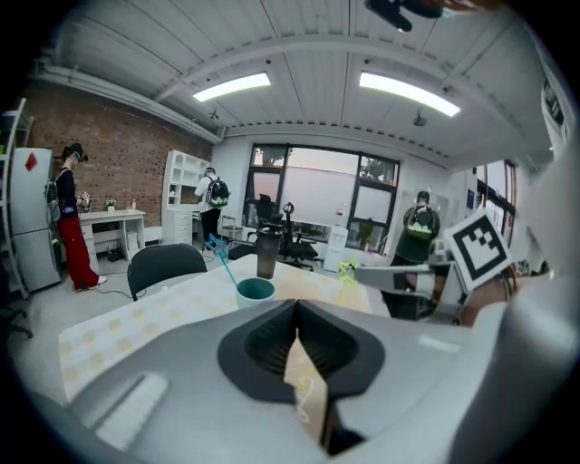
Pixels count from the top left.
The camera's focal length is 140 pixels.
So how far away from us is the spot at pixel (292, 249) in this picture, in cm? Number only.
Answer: 201.9
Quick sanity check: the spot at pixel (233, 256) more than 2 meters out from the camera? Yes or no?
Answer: No
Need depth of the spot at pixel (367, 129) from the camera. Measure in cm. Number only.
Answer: 217.4
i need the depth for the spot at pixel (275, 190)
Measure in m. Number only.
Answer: 3.147
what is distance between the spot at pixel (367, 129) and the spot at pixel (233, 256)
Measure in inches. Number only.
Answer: 128.7
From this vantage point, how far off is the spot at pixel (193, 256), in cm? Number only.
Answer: 71.7
